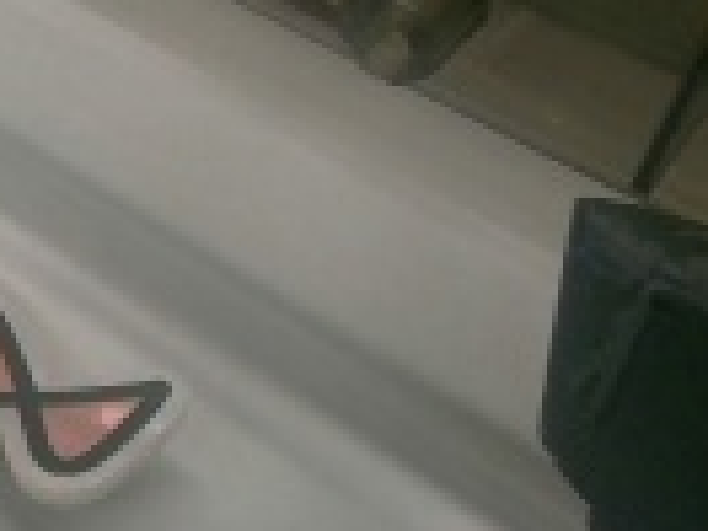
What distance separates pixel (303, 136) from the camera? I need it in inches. 6.4 in
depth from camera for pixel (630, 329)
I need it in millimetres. 92 mm
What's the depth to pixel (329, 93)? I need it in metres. 0.168 m
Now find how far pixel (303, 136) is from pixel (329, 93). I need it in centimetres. 0.9 cm
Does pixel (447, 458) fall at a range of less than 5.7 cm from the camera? No
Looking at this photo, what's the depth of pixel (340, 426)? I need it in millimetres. 135 mm
